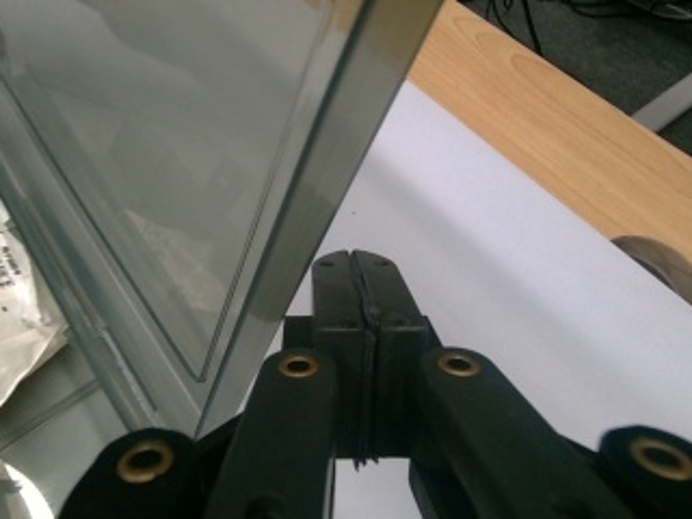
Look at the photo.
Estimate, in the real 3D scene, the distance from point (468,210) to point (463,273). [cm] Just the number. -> 3.2
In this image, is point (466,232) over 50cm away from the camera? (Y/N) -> N
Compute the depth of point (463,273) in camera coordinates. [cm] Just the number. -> 20.2
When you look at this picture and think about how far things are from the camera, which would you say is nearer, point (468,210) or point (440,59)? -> point (468,210)
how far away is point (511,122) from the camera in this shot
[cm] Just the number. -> 27.0
